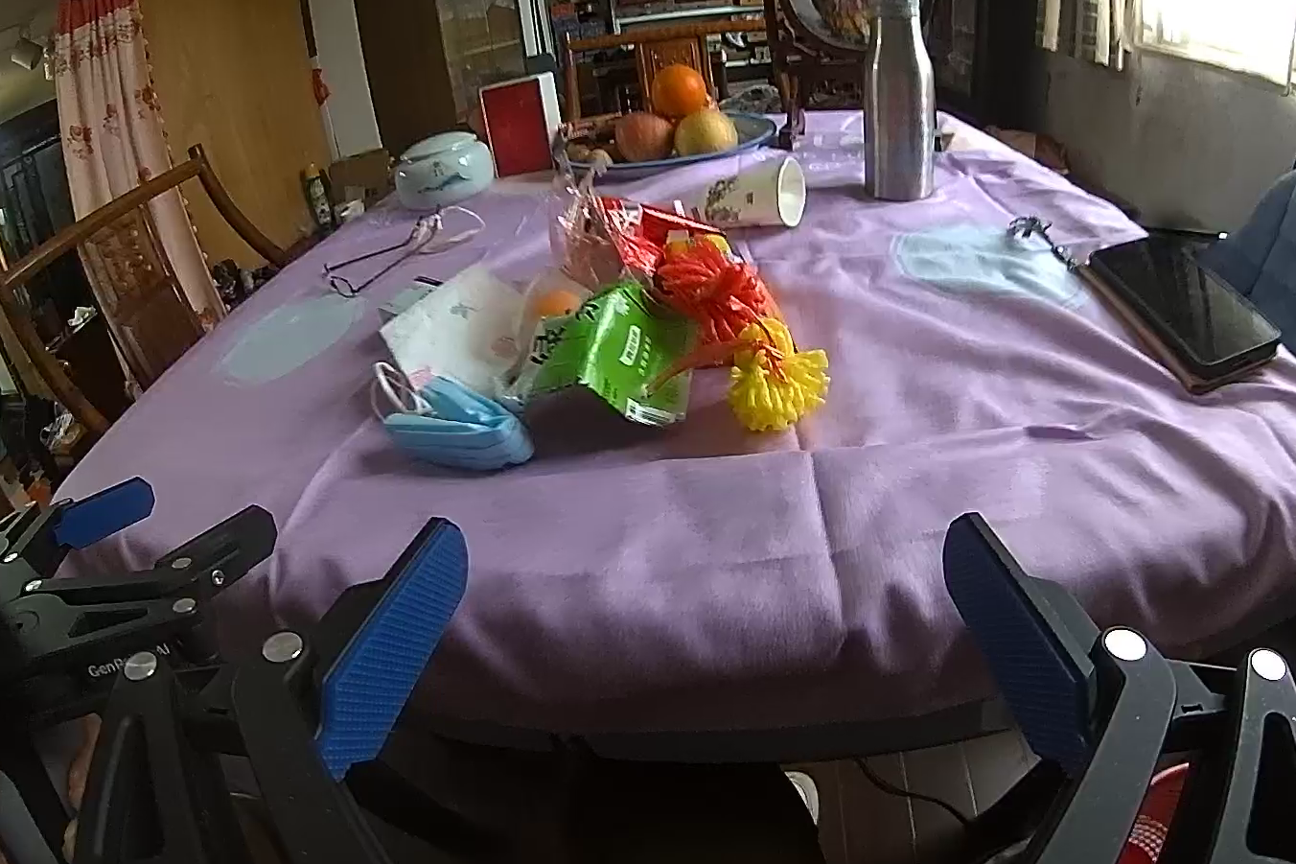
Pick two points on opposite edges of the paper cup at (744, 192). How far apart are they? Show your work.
Real size ≈ 9.7 cm
Edges: (701, 193), (806, 191)
Size in the image = √((806 − 701)² + (193 − 191)²) = 105 px
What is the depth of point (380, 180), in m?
2.034
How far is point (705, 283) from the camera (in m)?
0.284
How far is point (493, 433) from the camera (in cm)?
25.8
